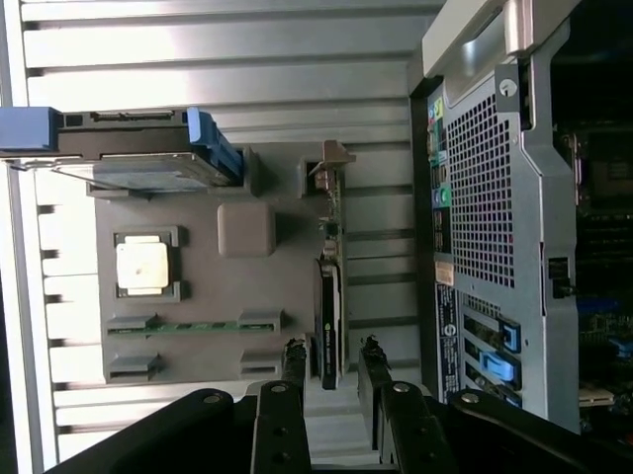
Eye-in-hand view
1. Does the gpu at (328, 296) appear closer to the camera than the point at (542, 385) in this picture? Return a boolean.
false
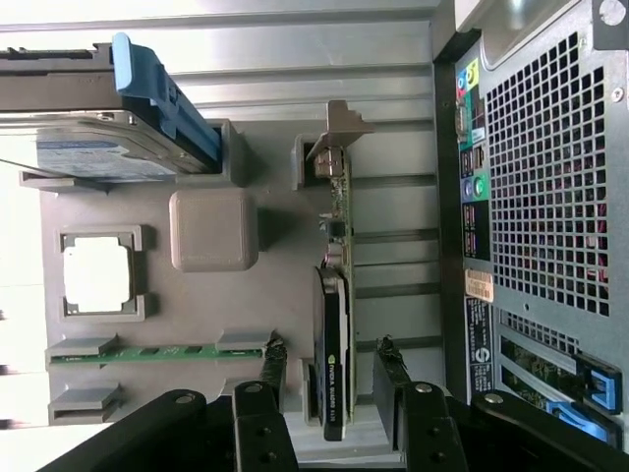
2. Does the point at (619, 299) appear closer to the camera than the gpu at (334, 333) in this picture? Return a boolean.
true
